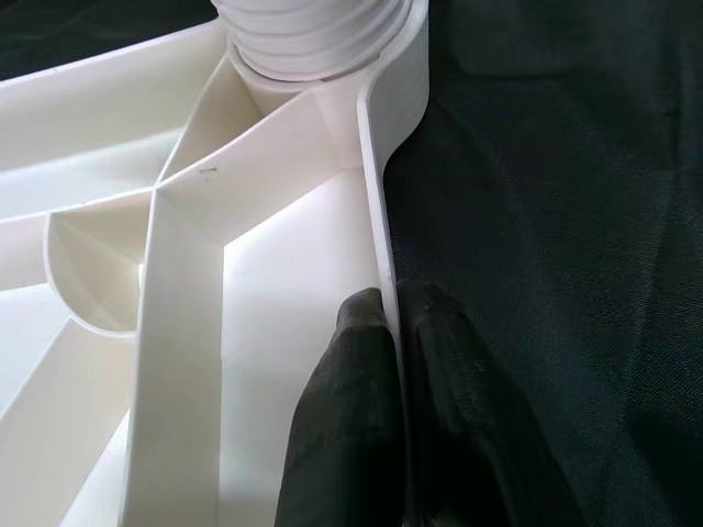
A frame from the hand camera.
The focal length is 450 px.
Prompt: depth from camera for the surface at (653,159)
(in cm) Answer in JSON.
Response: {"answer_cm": 13.3}

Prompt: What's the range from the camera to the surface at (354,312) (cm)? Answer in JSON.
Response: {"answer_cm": 8.0}

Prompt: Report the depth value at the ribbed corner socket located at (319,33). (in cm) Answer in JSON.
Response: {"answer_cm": 10.8}

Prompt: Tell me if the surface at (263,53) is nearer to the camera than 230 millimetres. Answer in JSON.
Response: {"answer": true}

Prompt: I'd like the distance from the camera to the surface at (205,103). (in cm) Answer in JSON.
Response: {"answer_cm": 15.0}

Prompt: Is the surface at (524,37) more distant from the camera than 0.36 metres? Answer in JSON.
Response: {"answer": false}

